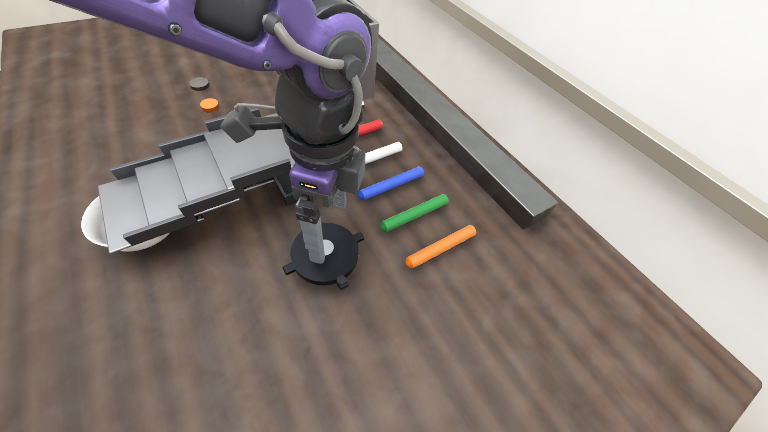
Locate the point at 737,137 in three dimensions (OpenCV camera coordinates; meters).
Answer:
(0.744, -0.165, 0.683)

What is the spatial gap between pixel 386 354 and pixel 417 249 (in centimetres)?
15.7

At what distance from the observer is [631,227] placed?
944mm

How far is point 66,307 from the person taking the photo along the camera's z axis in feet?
1.30

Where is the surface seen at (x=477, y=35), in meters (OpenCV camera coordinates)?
(0.331, -0.640, 1.150)

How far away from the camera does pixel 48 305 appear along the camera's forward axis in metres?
0.40

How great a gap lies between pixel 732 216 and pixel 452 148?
23.96 inches

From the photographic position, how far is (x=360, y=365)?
0.39 m

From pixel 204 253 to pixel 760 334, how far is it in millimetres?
1221

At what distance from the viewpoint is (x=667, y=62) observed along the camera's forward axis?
733 mm

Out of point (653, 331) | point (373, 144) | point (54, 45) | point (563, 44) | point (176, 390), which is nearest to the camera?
point (176, 390)

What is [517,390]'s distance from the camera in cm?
38.7

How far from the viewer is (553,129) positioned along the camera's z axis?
1.04 metres

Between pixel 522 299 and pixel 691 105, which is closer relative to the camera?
pixel 522 299

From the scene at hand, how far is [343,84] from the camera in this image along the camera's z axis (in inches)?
9.19

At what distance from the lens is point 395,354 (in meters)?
0.40

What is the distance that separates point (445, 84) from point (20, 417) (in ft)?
4.77

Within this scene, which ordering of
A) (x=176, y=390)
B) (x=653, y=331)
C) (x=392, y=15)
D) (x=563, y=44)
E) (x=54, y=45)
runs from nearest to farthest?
(x=176, y=390) → (x=653, y=331) → (x=54, y=45) → (x=563, y=44) → (x=392, y=15)

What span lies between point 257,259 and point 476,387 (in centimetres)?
32.8

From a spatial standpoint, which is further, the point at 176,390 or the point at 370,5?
the point at 370,5

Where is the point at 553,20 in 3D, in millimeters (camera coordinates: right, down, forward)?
(475, -548, 910)

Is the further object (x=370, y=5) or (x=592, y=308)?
(x=370, y=5)

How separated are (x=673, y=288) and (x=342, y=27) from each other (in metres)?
1.14
